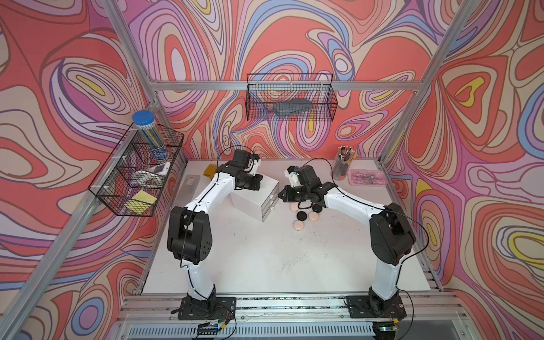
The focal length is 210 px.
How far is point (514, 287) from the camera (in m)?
0.581
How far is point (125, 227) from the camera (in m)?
0.786
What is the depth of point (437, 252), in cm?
85.8
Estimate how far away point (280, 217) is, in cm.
98.1
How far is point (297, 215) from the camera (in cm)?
98.2
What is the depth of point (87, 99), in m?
0.624
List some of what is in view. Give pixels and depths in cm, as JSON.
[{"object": "yellow sticky notes pad", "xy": [139, 203], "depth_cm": 64.4}, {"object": "dark grey item in basket", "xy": [301, 104], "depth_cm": 89.5}, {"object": "blue lid pencil tube", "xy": [145, 120], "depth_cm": 71.0}, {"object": "white item in basket", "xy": [162, 169], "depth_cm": 74.3}]
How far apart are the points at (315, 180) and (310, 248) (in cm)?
33.3
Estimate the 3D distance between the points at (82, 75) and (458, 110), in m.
1.234
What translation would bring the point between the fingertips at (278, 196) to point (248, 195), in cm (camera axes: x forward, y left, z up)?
-1.8, 13.2, 0.3
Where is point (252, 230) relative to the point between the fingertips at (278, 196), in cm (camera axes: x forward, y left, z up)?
5.0, 11.9, -16.3
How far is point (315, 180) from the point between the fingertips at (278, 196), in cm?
22.7
